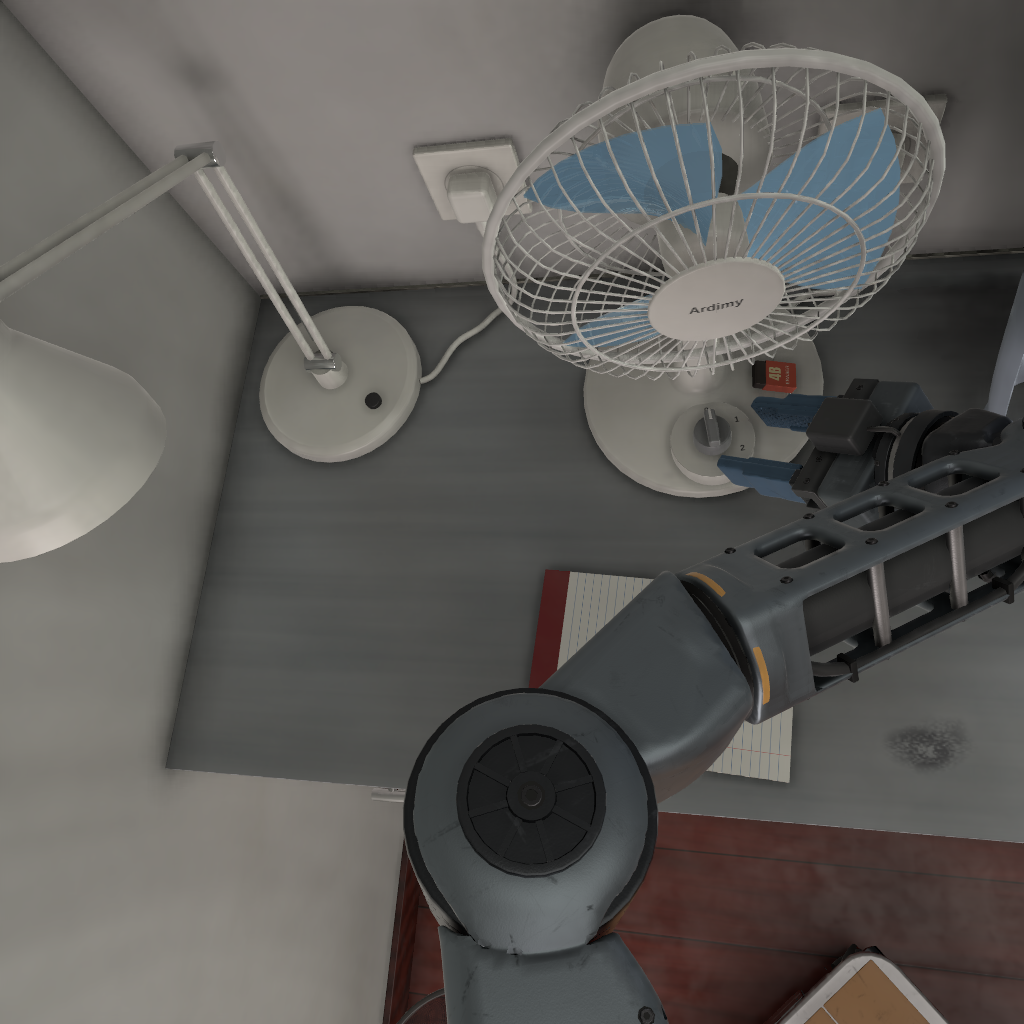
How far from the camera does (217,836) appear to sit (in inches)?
33.37

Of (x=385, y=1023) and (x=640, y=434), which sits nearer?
(x=640, y=434)

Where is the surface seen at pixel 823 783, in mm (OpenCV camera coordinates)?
(236, 206, 640)

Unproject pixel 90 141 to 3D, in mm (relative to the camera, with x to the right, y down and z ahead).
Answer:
(-335, -295, 672)

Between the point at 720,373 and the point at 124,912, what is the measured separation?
2.232 ft

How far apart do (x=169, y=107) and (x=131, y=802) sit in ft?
1.883

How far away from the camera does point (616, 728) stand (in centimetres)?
35.5

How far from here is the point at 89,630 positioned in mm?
673

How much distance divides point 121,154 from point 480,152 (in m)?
0.303

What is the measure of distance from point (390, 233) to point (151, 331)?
9.23 inches

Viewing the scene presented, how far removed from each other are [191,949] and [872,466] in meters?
0.747

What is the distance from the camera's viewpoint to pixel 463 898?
311 millimetres

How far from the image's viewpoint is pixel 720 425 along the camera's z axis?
698 millimetres

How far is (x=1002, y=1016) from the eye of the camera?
1.172 meters

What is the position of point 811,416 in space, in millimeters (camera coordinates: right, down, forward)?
(219, -70, 619)

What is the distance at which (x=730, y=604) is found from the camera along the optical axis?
38.7 centimetres

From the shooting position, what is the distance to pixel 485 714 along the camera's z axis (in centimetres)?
35.0

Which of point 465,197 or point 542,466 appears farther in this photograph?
point 542,466

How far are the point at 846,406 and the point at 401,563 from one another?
40.8 cm

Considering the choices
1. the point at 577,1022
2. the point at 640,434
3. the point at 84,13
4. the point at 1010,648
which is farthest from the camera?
the point at 640,434

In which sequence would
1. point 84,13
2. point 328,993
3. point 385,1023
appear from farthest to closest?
1. point 385,1023
2. point 328,993
3. point 84,13

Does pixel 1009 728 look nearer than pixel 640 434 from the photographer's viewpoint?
Yes

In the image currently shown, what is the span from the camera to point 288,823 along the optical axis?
0.989m
